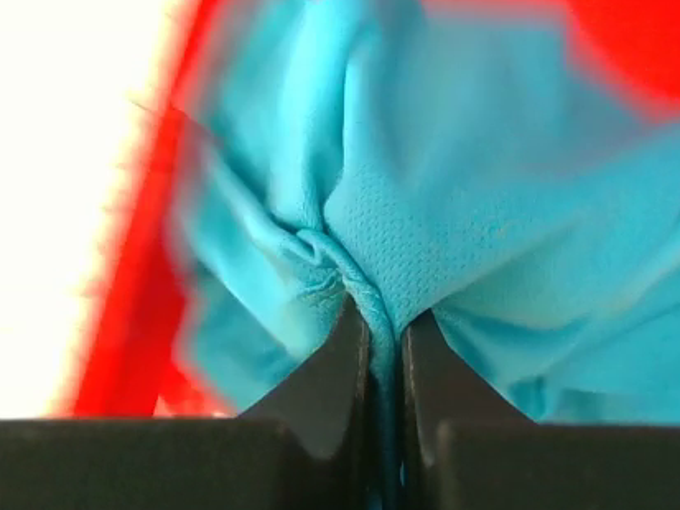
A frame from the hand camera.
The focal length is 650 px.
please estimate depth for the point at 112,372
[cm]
26.1 cm.
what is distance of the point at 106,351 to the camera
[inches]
10.0 in.
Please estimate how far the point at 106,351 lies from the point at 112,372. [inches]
0.4 in.
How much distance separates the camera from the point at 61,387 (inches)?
13.4 in.
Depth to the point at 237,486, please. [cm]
3.3 cm.
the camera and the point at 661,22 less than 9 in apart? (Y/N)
N.
